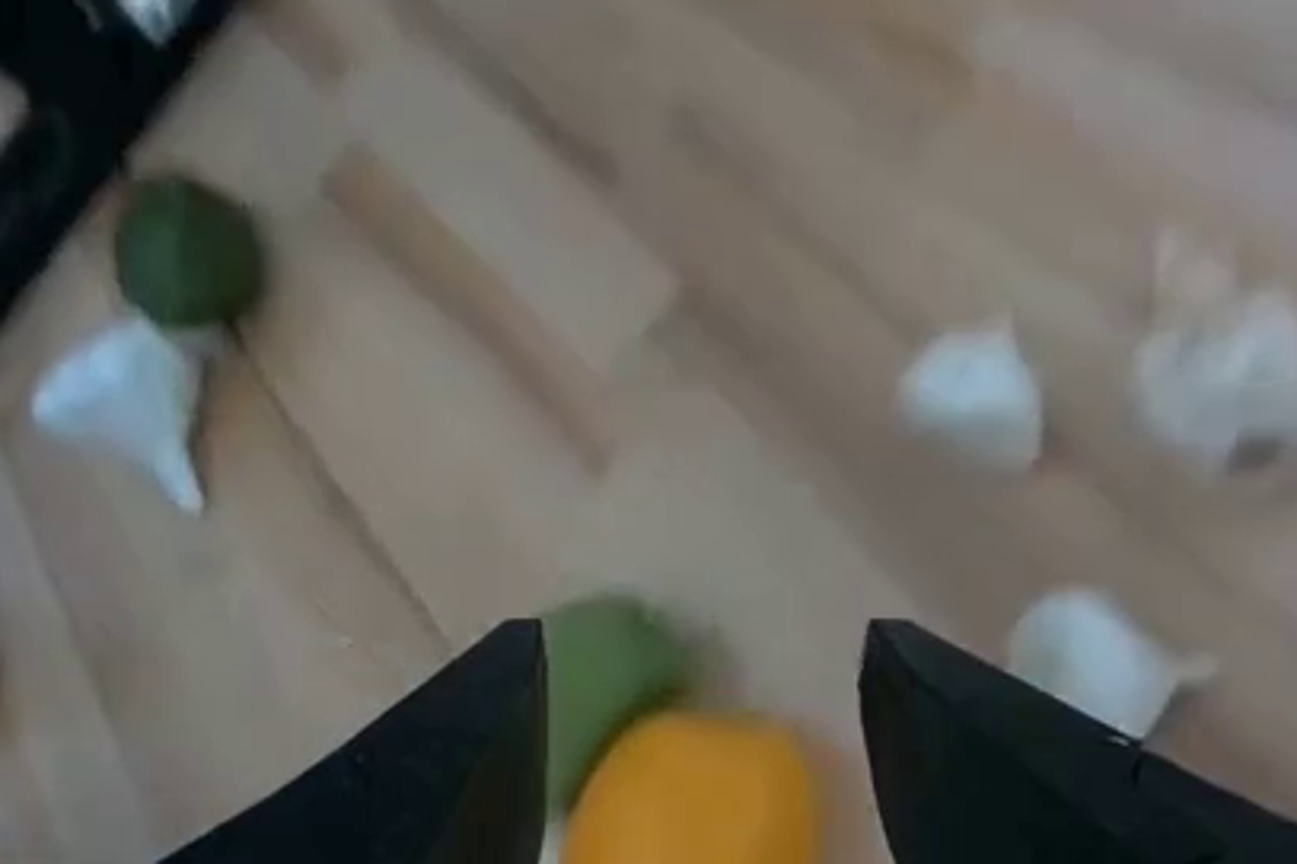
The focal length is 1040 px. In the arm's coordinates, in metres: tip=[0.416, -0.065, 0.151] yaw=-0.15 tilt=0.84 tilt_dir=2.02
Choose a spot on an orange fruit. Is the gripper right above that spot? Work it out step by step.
Orange fruit: at (689, 859)
Where the gripper would land: (1035, 743)
Error right in the picture ≈ -0.062 m
Error up in the picture ≈ -0.025 m
Picture right, in the arm's axes = (cos(yaw), sin(yaw)) = (cos(-0.15), sin(-0.15)) = (0.989, -0.149)
Picture up, in the arm's axes = (-sin(yaw), cos(yaw)) = (0.149, 0.989)
Move = error right · picture right + error up · picture up = -0.062 · (0.989, -0.149) + (-0.025) · (0.149, 0.989) = (-0.065, -0.015) m
Target = tip + move = (0.416, -0.065) + (-0.065, -0.015) = (0.351, -0.080) m
Distance to move = √((-0.065)² + (-0.015)²) = 0.067 m
Lined up (within 0.02 m)? 0.067 ≥ 0.02, so no
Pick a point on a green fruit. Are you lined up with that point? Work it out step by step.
Green fruit: at (186, 243)
Where the gripper would land: (1035, 743)
Error right in the picture ≈ -0.274 m
Error up in the picture ≈ 0.190 m
Picture right, in the arm's axes = (cos(yaw), sin(yaw)) = (cos(-0.15), sin(-0.15)) = (0.989, -0.149)
Picture up, in the arm's axes = (-sin(yaw), cos(yaw)) = (0.149, 0.989)
Move = error right · picture right + error up · picture up = -0.274 · (0.989, -0.149) + 0.190 · (0.149, 0.989) = (-0.243, 0.229) m
Target = tip + move = (0.416, -0.065) + (-0.243, 0.229) = (0.173, 0.164) m
Distance to move = √((-0.243)² + 0.229²) = 0.334 m
Lined up (within 0.02 m)? 0.334 ≥ 0.02, so no
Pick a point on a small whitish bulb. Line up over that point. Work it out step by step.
Small whitish bulb: at (967, 387)
Where the gripper would land: (1035, 743)
Error right in the picture ≈ -0.001 m
Error up in the picture ≈ 0.080 m
Picture right, in the arm's axes = (cos(yaw), sin(yaw)) = (cos(-0.15), sin(-0.15)) = (0.989, -0.149)
Picture up, in the arm's axes = (-sin(yaw), cos(yaw)) = (0.149, 0.989)
Move = error right · picture right + error up · picture up = -0.001 · (0.989, -0.149) + 0.080 · (0.149, 0.989) = (0.011, 0.079) m
Target = tip + move = (0.416, -0.065) + (0.011, 0.079) = (0.427, 0.014) m
Distance to move = √(0.011² + 0.079²) = 0.080 m
Lined up already (within 0.02 m)? 0.080 ≥ 0.02, so no
